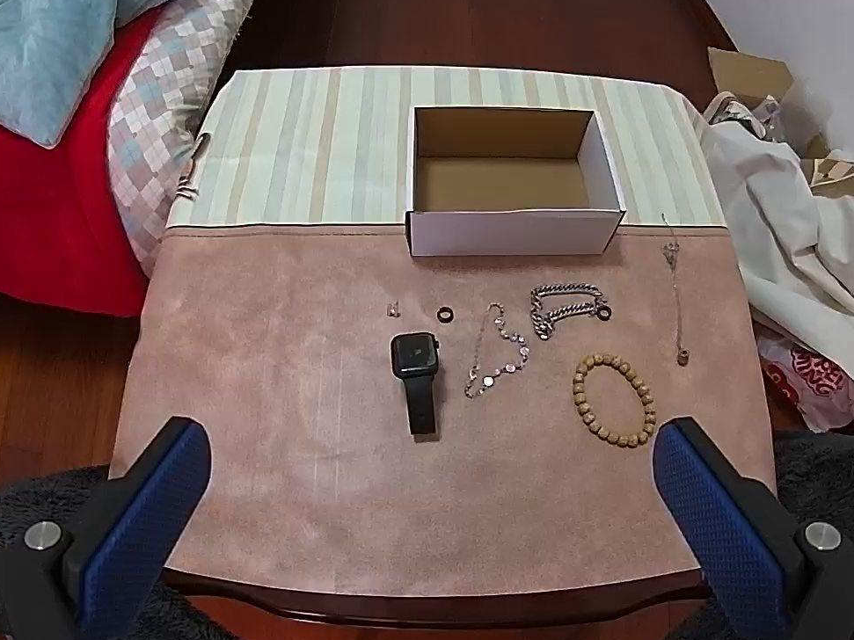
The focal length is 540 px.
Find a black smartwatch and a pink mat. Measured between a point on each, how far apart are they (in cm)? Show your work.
Black smartwatch: at (415, 369), depth ≈ 38.5 cm
Pink mat: at (267, 440), depth ≈ 40.2 cm
Offset in the image plane ≈ 13.6 cm
Depth offset = 40.2 - 38.5 = 1.7 cm
Total distance = √(offset in the image plane² + depth offset²) = √(13.6² + 1.7²) = 13.7 cm
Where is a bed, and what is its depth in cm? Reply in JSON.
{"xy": [12, 17], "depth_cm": 48.0}
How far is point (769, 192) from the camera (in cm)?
80.9
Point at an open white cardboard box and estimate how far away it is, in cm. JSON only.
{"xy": [513, 229], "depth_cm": 45.2}
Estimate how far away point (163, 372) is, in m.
0.43
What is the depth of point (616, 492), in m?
0.38
